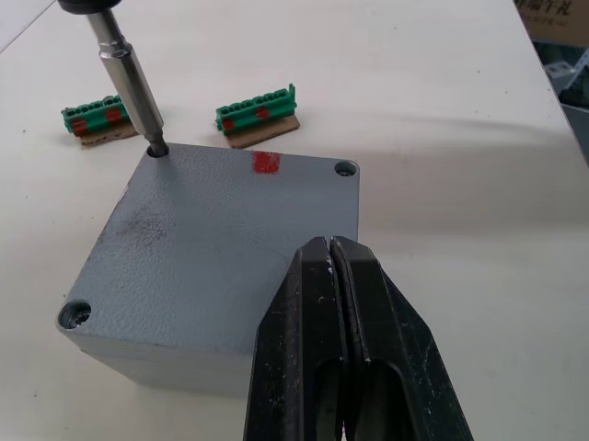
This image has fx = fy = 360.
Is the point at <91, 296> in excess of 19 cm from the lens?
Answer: no
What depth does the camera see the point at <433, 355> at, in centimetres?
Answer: approx. 6 cm
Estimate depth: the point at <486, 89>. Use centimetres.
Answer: approx. 25 cm
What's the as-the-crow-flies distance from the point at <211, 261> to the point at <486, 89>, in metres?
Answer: approx. 0.24 m
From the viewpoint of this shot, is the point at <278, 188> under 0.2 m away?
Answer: yes
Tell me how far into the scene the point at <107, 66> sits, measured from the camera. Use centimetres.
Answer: approx. 9 cm
